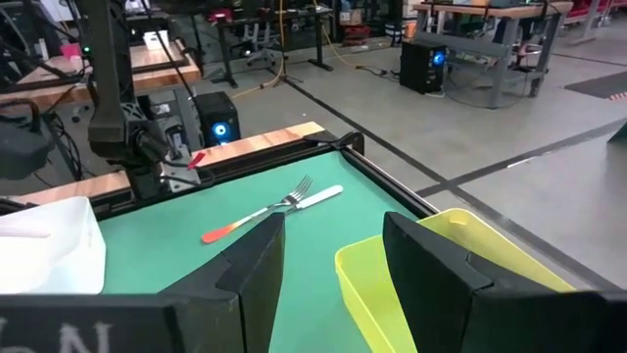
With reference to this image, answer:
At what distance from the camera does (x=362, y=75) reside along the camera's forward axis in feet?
13.35

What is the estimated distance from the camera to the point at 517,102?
3.01 metres

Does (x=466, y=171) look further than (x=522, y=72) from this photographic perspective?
No

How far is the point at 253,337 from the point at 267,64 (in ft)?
16.05

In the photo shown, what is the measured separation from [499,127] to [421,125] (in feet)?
1.99

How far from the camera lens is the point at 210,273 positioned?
65mm

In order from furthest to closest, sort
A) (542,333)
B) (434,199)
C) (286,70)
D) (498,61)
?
(286,70), (498,61), (434,199), (542,333)

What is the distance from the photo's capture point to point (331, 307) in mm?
366

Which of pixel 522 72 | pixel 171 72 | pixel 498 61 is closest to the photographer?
pixel 171 72

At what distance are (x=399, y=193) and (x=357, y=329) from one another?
0.24 metres

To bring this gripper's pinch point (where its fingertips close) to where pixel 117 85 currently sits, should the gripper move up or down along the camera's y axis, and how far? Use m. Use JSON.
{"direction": "up", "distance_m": 0.146}

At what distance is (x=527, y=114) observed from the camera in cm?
278.5

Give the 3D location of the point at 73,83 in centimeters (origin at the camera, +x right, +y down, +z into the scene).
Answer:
(-96.6, -36.7, 128.5)

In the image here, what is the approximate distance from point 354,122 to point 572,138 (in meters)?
1.66

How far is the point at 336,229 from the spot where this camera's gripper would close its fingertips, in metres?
0.38

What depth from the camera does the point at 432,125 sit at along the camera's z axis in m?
2.73

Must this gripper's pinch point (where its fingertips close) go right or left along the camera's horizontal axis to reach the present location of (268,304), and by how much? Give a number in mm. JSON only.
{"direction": "left", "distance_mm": 21}

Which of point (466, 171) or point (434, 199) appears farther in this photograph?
point (466, 171)

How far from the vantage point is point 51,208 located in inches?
18.26

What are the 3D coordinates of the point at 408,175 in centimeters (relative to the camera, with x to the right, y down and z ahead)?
(63.3, 0.5, 210.3)

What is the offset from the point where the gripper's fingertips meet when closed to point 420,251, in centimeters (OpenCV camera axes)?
(1.7, 0.1, -2.9)

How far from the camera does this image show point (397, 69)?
4.10 metres

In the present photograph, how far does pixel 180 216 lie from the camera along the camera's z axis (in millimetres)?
533

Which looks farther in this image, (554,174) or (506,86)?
(506,86)

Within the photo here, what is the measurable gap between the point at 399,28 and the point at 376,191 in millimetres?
4996

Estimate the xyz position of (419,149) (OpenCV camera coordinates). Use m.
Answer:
(0.803, -0.184, 2.377)

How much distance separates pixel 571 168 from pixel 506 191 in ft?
1.86
